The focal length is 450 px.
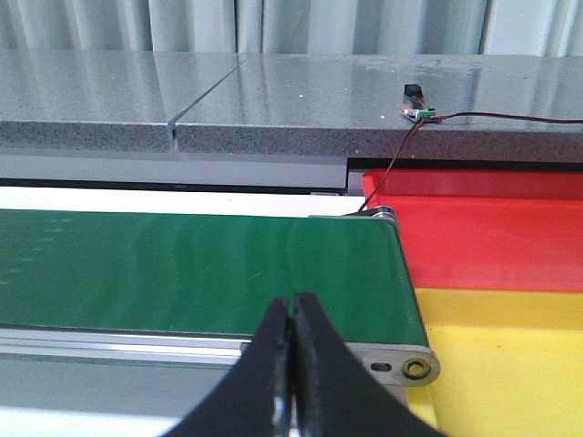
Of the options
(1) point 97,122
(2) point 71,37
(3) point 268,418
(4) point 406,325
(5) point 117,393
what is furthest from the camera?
(2) point 71,37

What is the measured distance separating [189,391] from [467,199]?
41.8 centimetres

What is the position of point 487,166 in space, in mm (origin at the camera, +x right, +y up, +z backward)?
(253, 53, -573)

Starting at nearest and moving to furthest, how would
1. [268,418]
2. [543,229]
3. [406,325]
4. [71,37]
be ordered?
[268,418] → [406,325] → [543,229] → [71,37]

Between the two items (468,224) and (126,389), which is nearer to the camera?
(126,389)

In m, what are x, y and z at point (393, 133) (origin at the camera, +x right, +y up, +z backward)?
(0.126, 0.090, -0.541)

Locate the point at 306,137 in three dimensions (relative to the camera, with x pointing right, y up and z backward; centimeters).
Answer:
(2.2, 8.8, -55.3)

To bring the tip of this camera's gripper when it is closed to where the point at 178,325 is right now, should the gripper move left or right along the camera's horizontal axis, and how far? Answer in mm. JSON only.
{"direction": "left", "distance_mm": 70}

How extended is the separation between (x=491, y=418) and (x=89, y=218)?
0.35 meters

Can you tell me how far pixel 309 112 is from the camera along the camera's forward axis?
607 mm

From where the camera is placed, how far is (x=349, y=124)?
55.8 cm

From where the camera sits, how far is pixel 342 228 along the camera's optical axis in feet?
1.24

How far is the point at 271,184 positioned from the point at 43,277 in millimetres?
334

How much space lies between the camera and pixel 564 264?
45.2cm

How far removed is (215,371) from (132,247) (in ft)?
0.38

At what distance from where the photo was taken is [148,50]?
4.126 feet

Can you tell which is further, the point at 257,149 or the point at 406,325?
the point at 257,149

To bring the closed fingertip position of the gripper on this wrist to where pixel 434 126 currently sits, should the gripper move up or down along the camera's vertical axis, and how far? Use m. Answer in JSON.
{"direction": "up", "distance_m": 0.131}

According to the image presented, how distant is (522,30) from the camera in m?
1.12

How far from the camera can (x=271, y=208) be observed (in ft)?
1.85

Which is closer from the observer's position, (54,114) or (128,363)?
(128,363)

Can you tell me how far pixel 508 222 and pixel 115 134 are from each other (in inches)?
19.38

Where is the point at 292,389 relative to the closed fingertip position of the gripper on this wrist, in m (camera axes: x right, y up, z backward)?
(-0.002, -0.006, 0.021)

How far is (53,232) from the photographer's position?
37.6 centimetres

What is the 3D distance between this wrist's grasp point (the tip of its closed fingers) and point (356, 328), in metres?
0.16

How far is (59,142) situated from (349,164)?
0.38 metres

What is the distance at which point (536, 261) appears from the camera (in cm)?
45.6
